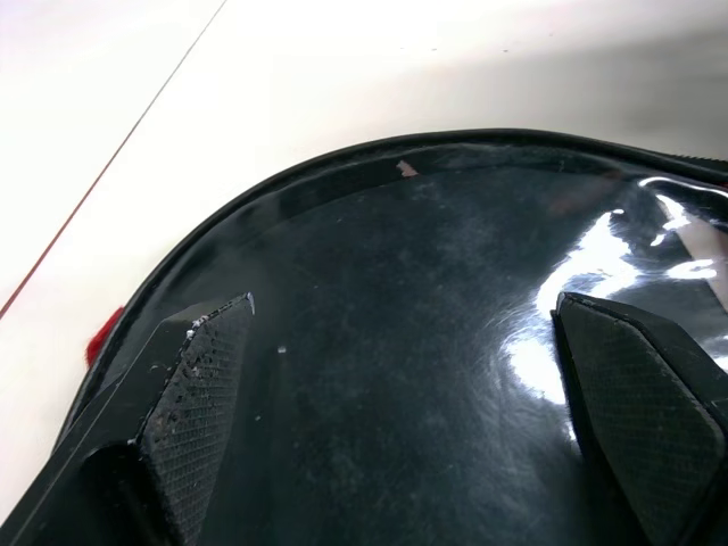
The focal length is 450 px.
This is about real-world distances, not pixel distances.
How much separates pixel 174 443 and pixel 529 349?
0.242ft

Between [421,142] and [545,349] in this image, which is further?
[421,142]

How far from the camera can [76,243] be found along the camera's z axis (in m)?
0.162

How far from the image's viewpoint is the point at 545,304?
0.332ft

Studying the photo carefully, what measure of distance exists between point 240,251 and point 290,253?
14 millimetres

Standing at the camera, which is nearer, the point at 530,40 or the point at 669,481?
the point at 669,481

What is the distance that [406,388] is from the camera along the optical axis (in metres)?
0.101

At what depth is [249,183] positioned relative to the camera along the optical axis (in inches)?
6.34

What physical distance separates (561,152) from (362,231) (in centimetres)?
6.2

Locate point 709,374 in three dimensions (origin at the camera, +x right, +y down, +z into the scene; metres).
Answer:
(0.050, 0.014, 0.063)

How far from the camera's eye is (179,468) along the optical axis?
64mm

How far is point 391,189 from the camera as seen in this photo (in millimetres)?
138

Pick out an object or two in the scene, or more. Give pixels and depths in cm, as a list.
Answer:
- table tennis paddle [454, 374]: 10.1 cm

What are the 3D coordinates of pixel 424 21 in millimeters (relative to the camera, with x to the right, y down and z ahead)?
(30, -120, 209)

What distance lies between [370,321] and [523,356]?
0.037 meters

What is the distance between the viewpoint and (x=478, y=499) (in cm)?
9.0

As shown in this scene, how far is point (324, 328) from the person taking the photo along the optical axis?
112mm

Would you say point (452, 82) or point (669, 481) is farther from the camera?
point (452, 82)
